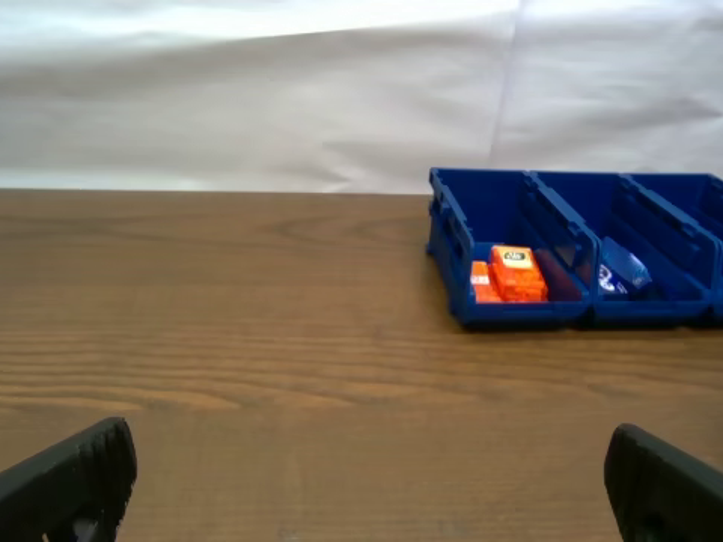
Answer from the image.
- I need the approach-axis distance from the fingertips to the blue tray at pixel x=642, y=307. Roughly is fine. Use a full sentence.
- Along the gripper's pointing direction, the blue tray lies ahead of the fingertips by 27 cm.
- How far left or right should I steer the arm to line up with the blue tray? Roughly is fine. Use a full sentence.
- Compared with the fingertips, the blue tray sits off to the side by 20 cm right.
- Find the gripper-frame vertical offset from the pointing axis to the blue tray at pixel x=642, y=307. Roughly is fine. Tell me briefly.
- Go 12 cm down.
